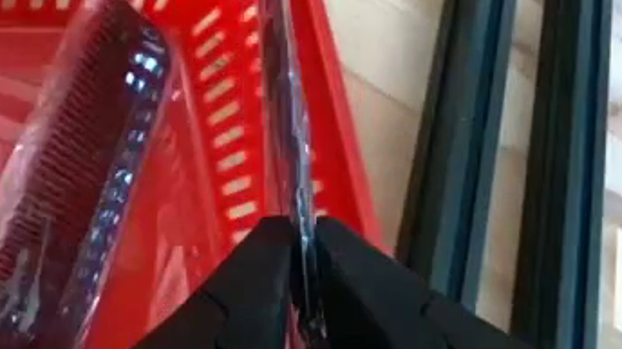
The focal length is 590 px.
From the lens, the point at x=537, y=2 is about 0.278 m away.
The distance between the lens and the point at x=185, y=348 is 0.060 m.
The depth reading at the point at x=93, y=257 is 0.136 m.
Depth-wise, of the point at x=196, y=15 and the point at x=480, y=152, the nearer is the point at x=196, y=15.
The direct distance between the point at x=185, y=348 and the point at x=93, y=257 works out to 0.085 m.
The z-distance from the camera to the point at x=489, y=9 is 0.238 m.
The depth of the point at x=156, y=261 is 0.160 m.
